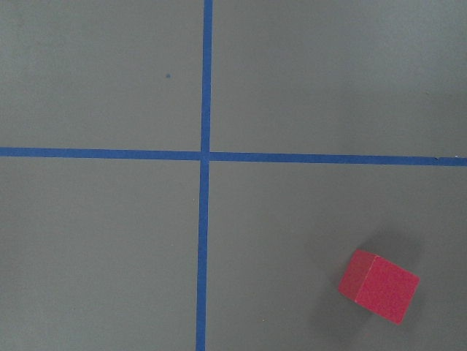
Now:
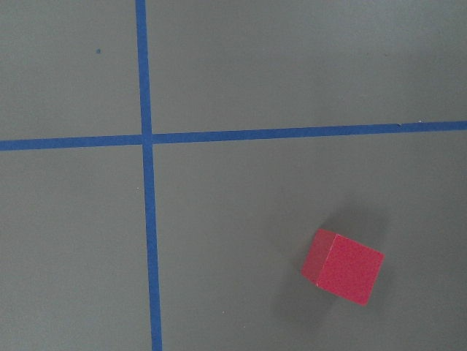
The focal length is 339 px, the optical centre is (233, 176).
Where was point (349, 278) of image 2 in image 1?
[385, 298]
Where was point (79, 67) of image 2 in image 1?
[150, 89]
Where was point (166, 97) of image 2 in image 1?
[224, 120]
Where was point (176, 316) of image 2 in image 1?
[219, 320]
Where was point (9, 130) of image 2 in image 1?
[86, 140]
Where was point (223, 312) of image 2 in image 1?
[263, 320]
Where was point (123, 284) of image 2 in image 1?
[174, 286]
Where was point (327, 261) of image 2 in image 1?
[365, 280]
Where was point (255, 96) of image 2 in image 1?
[304, 123]
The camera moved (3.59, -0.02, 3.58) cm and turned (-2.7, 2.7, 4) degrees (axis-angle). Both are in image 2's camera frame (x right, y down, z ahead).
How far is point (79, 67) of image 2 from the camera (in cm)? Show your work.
Same point in image 1: (150, 89)
Lens distortion: small
Without the rotation = (150, 89) rotated by (2.7, -2.7, -4) degrees = (125, 77)
Parallax in x = 125 − 79 = 46 px
Pixels from centre = 125 − 233 = -108 px
Depth = (focal length × move right − pixels from centre × move ahead) / parallax = (339 × 3.59 − (-108) × 3.58) / 46 = (1217.01 − (-386.64)) / 46 = 1603.65 / 46 = 34.9 cm
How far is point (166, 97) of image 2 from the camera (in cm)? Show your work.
Same point in image 1: (224, 120)
Lens distortion: small
Without the rotation = (224, 120) rotated by (2.7, -2.7, -4) degrees = (203, 105)
Parallax in x = 203 − 166 = 37 px
Pixels from centre = 203 − 233 = -30 px
Depth = (focal length × move right − pixels from centre × move ahead) / parallax = (339 × 3.59 − (-30) × 3.58) / 37 = (1217.01 − (-107.4)) / 37 = 1324.41 / 37 = 35.8 cm
